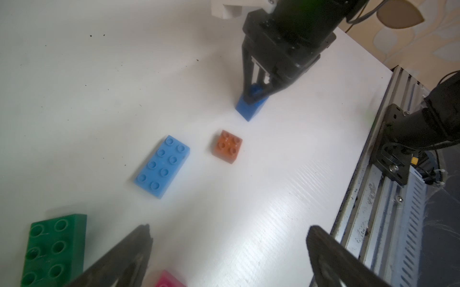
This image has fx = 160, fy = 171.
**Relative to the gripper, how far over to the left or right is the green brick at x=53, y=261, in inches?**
5.7 inches left

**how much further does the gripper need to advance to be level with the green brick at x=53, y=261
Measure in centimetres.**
1.3 centimetres

